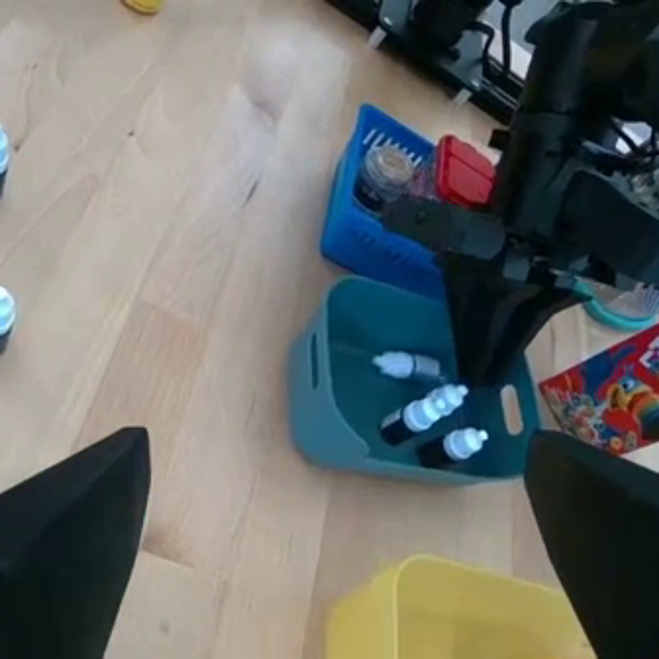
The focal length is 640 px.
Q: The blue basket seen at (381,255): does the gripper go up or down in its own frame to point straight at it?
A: Down.
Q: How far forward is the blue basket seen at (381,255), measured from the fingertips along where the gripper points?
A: 12.8 inches.
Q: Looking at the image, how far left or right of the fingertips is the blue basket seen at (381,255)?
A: 2.1 inches to the right.
